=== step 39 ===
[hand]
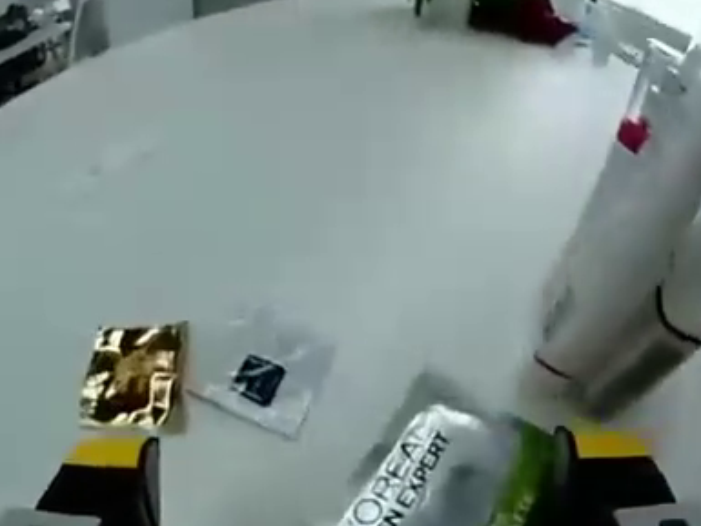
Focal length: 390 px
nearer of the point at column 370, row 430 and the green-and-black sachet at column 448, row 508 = the green-and-black sachet at column 448, row 508
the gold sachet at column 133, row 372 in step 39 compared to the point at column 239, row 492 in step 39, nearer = the point at column 239, row 492 in step 39
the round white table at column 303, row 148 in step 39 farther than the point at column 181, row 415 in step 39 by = 16.5 centimeters
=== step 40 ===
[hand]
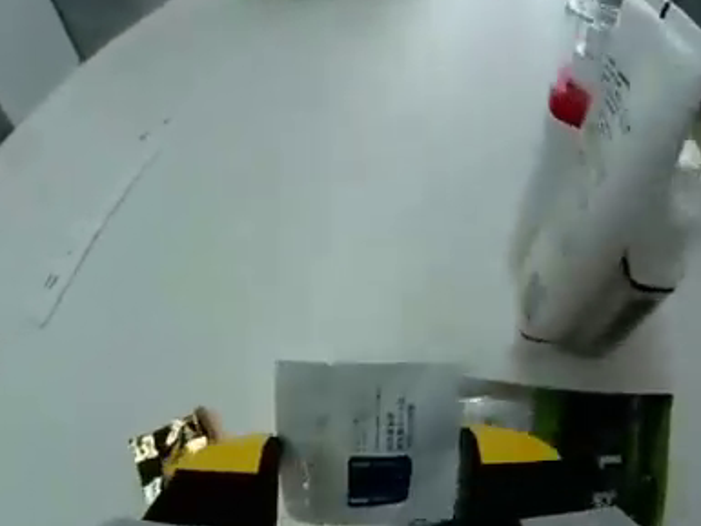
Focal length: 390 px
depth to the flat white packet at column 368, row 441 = 11.3 centimeters
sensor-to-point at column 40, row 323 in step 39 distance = 19.6 centimeters
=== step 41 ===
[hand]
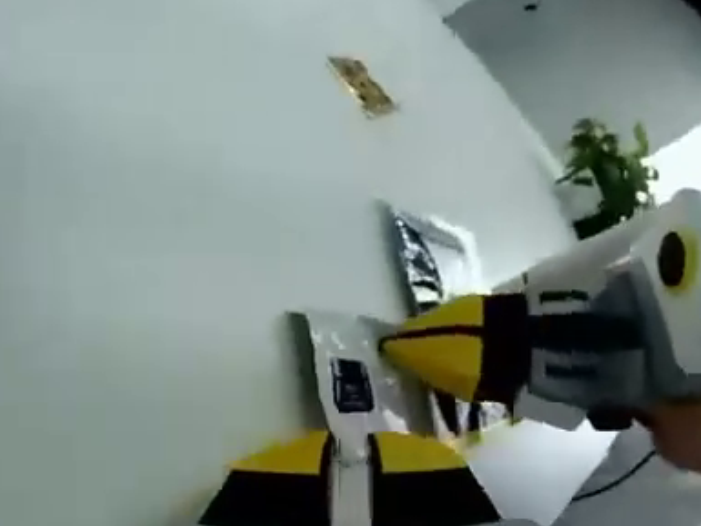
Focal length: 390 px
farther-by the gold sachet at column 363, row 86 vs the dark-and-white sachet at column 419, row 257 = 6.6 centimeters
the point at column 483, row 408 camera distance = 22.6 centimeters
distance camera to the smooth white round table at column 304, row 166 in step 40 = 31.7 centimeters
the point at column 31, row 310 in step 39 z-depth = 20.2 centimeters
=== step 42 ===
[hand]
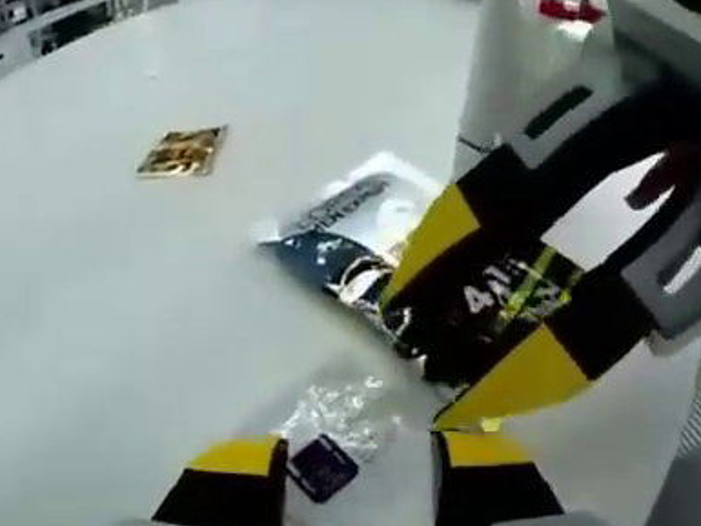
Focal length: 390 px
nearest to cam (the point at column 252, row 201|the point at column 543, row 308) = the point at column 543, row 308
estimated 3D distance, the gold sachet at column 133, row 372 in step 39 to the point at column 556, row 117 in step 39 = 52.1 centimeters
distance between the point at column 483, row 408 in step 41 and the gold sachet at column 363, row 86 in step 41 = 26.7 centimeters
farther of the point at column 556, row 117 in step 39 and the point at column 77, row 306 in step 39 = the point at column 556, row 117 in step 39
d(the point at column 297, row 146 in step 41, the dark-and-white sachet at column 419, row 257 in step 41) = 10.0 centimeters
